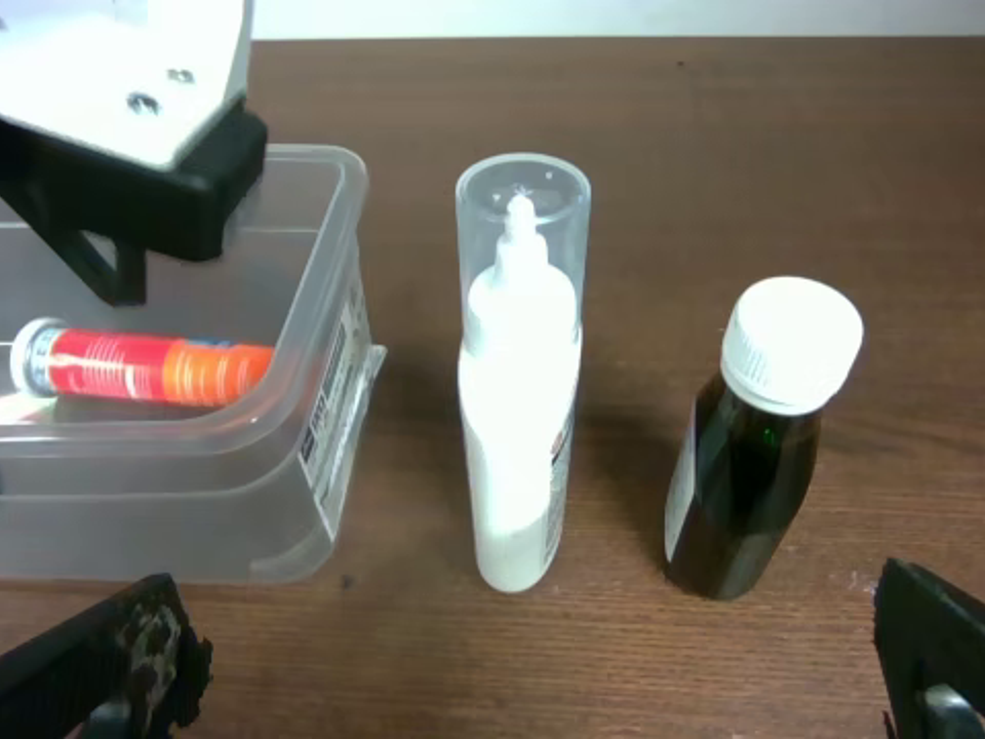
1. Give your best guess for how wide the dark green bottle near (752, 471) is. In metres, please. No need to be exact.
~0.03 m.
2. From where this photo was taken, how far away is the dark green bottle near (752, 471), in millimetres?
~177 mm.
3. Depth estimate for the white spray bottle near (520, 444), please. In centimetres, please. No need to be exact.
~17 cm.
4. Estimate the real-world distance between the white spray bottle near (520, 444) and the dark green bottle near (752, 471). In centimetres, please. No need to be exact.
~6 cm.
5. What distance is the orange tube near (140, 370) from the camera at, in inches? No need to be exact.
~10 in.
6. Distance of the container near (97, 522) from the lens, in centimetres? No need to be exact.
~19 cm.
